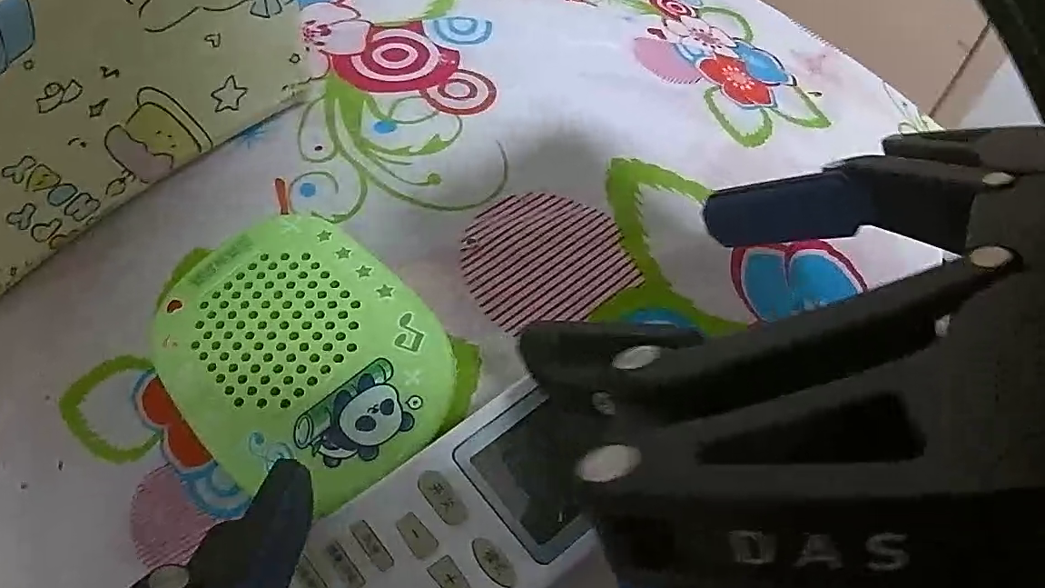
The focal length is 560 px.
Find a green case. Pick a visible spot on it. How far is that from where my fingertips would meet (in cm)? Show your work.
Where the fingertips would meet: at (448, 471), depth ≈ 13.1 cm
Green case: at (288, 344), depth ≈ 15.2 cm
Ahead = object depth − fingertip depth = 15.2 − 13.1 = 2.1 cm
Right of the fingertips ≈ -4.5 cm
Down from the fingertips ≈ -3.0 cm
Straight-line distance = √(ahead² + right² + down²) = √(2.1² + (-4.5)² + (-3.0)²) = 5.8 cm
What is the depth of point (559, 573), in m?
0.115
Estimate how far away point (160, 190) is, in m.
0.189
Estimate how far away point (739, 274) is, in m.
0.177
